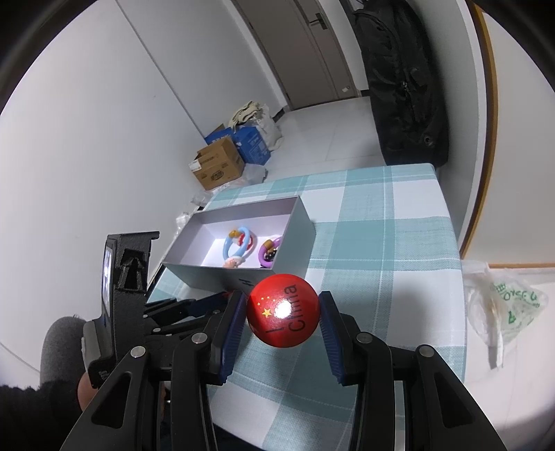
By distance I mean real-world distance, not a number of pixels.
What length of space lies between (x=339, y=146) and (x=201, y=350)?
55.55 inches

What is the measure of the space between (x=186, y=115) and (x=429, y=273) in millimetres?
1508

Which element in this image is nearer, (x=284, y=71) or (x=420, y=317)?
(x=420, y=317)

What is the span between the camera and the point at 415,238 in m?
0.199

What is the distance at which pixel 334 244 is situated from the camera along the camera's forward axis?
0.245 meters

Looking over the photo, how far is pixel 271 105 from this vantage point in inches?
80.75

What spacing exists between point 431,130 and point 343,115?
1617mm

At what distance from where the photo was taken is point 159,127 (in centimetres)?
97.4

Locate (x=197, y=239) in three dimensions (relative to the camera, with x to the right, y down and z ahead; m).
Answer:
(-0.133, -0.003, 0.317)

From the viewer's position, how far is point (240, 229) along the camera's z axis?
29.8 centimetres

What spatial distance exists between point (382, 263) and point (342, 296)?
0.054 meters

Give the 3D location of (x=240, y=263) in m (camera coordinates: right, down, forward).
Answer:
(-0.056, 0.030, 0.283)

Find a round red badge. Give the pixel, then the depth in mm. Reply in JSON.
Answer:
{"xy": [283, 312], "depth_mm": 106}

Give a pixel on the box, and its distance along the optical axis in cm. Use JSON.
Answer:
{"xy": [295, 229], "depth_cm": 21.3}

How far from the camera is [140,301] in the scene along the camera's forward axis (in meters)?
0.114

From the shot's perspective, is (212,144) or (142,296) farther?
(212,144)

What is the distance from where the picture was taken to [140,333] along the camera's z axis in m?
0.110

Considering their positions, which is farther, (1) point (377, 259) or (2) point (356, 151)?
(2) point (356, 151)

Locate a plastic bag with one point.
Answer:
(503, 305)

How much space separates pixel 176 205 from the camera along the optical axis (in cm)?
114.7
